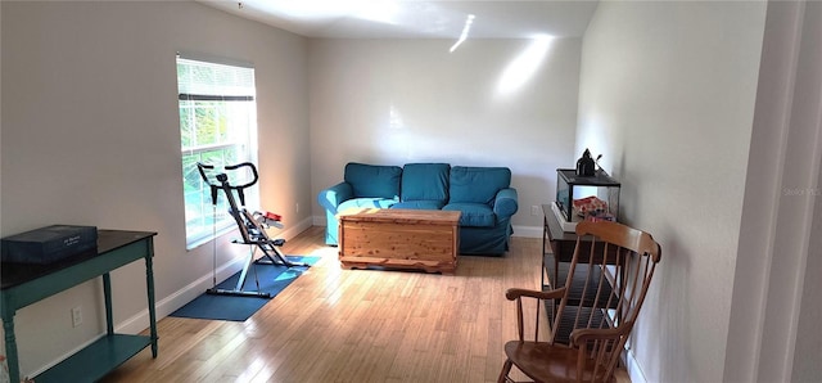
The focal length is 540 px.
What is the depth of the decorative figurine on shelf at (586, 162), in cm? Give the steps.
Edge pixels: (585, 148), (585, 177)
True span ≈ 18.5 cm
Span in pixels = 177 - 148 = 29 px
Distance = focal length · true span / span in pixels = 540 · 18.5 / 29 = 344.5 cm
